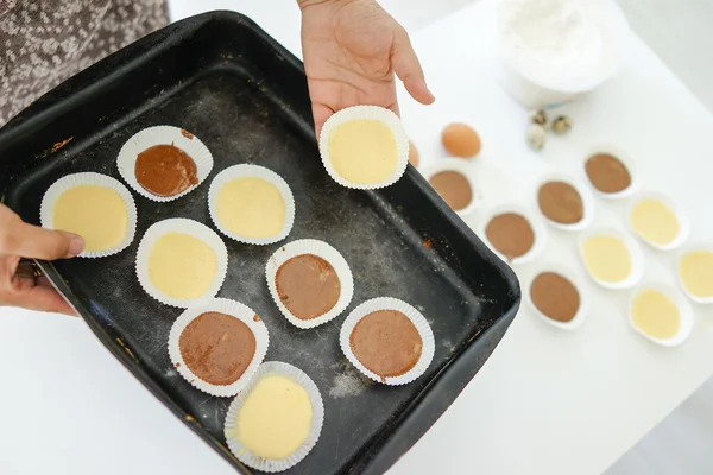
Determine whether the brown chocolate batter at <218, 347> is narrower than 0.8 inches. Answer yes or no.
no

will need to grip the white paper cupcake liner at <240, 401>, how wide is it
2.7 inches, roughly.

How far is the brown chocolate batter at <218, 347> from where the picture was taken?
Somewhere near 21.9 inches.

